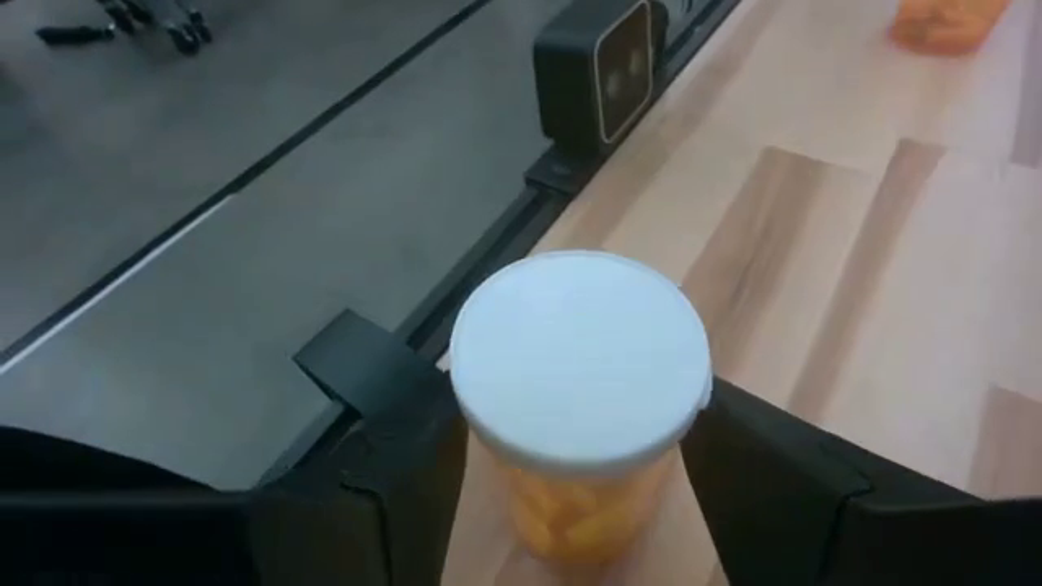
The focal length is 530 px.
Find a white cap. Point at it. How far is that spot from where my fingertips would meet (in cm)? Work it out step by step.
Where the fingertips would meet: pixel (575, 388), depth ≈ 10.9 cm
White cap: pixel (580, 344), depth ≈ 8.8 cm
Forward = object depth - fingertip depth = 8.8 - 10.9 = -2.1 cm
Right of the fingertips ≈ -0.1 cm
Down from the fingertips ≈ -1.1 cm
Distance = sqrt(forward^2 + right^2 + down^2) = sqrt((-2.1)^2 + (-0.1)^2 + (-1.1)^2) = 2.4 cm
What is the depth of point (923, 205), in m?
0.186
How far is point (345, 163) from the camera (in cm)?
164.1
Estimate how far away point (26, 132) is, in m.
2.034
